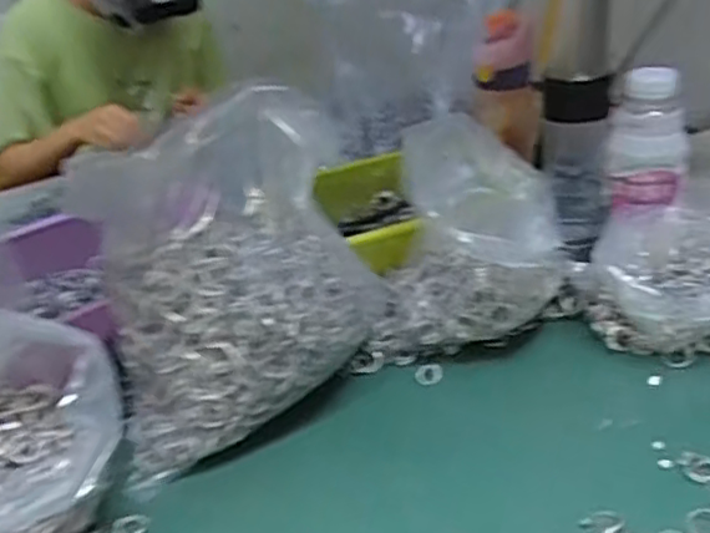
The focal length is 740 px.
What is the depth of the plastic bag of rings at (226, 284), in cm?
54.3
